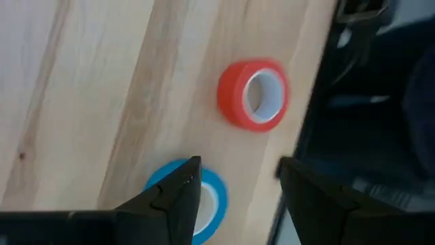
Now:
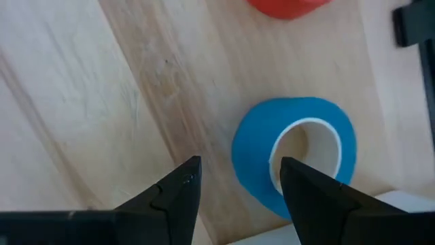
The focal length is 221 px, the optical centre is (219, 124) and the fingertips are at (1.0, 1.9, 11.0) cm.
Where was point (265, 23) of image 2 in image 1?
[218, 118]
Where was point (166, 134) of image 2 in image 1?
[119, 136]
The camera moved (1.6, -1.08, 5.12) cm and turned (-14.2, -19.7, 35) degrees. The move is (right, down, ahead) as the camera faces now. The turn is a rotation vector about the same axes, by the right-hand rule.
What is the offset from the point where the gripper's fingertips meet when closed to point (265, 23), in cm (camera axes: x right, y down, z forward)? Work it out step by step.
Match in image 1: (218, 118)
Lens distortion: small
With the camera's turn undone = (218, 118) rotated by (14.2, 19.7, -35) degrees = (273, 40)
Shift in y = 40 - 23 = 17 px
Pixels from centre = 40 - 124 = -84 px
Depth = (focal length * move down - pixels from centre * move ahead) / shift = (221 * (-1.08) - (-84) * 5.12) / 17 = (-238.68 - (-430.08)) / 17 = 191.4 / 17 = 11.3 cm
Right of the camera = (x - centre x) * depth / focal length = (265 - 219) * 11.3 / 221 = 2.4 cm
Down from the camera = (y - centre y) * depth / focal length = (23 - 124) * 11.3 / 221 = -5.2 cm
Offset = (right, down, depth) - fingertips = (2.4, -5.2, 11.3) - (1.0, 1.9, 11.0) = (1.4, -7.1, 0.3) cm
Between the fingers? no
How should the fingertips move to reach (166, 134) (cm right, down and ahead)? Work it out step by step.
Match in image 1: (119, 136)
Lens distortion: small
With the camera's turn undone = (119, 136) rotated by (14.2, 19.7, -35) degrees = (204, 114)
Shift in x = 204 - 166 = 38 px
Pixels from centre = 204 - 219 = -15 px
Depth = (focal length * move right - pixels from centre * move ahead) / shift = (221 * 1.6 - (-15) * 5.12) / 38 = (353.6 - (-76.8)) / 38 = 430.4 / 38 = 11.3 cm
Right of the camera = (x - centre x) * depth / focal length = (166 - 219) * 11.3 / 221 = -2.7 cm
Down from the camera = (y - centre y) * depth / focal length = (134 - 124) * 11.3 / 221 = 0.5 cm
Offset = (right, down, depth) - fingertips = (-2.7, 0.5, 11.3) - (1.0, 1.9, 11.0) = (-3.7, -1.4, 0.3) cm
Between the fingers? maybe
